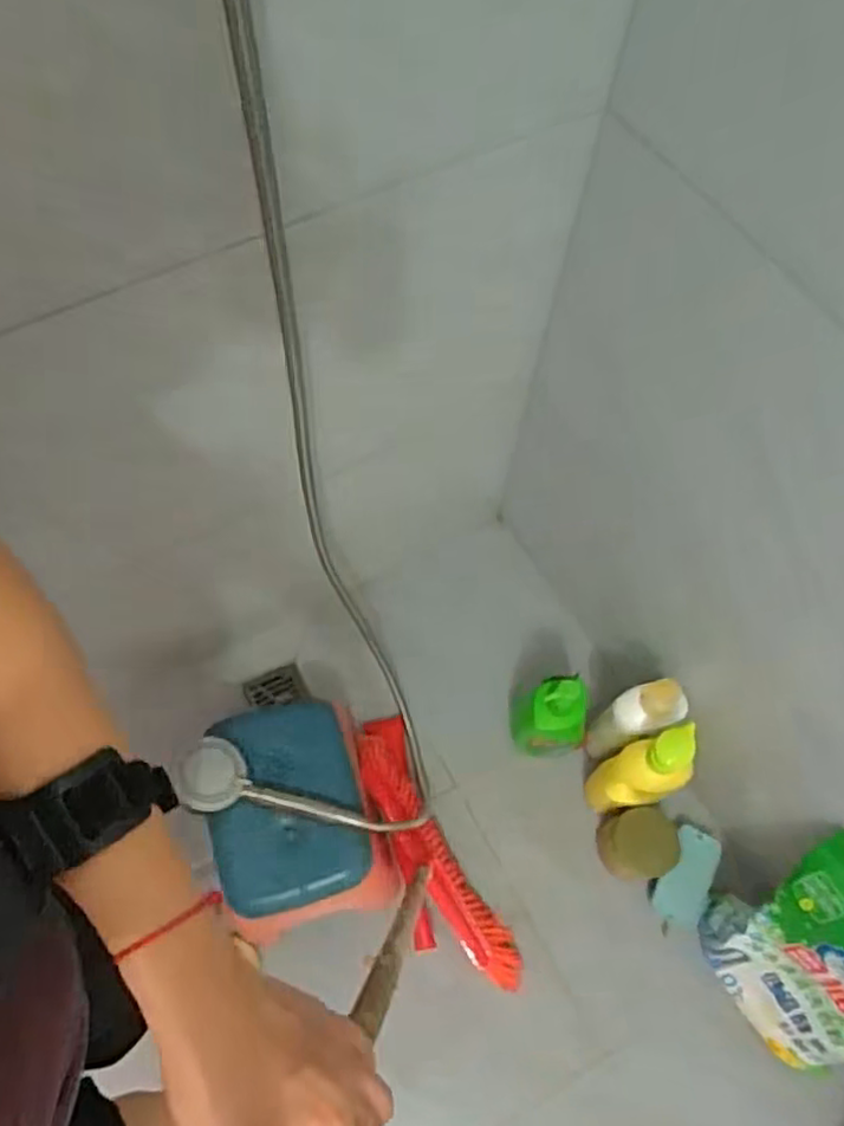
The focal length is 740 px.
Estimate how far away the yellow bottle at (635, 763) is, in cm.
102.3
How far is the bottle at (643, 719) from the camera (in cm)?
105.8
